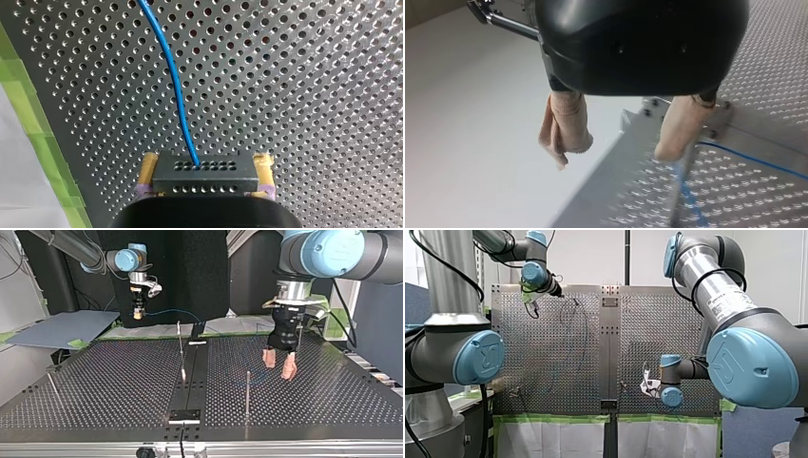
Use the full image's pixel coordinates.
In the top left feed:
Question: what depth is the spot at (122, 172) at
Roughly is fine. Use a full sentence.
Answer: The camera is separated from the spot at (122, 172) by 439 mm.

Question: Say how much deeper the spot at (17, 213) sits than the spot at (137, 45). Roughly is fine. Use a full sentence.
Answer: The distance from the camera to the spot at (17, 213) exceeds that to the spot at (137, 45) by 177 mm.

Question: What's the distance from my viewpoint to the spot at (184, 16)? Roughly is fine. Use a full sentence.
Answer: Relative to the camera, the spot at (184, 16) sits at a depth of 315 mm.

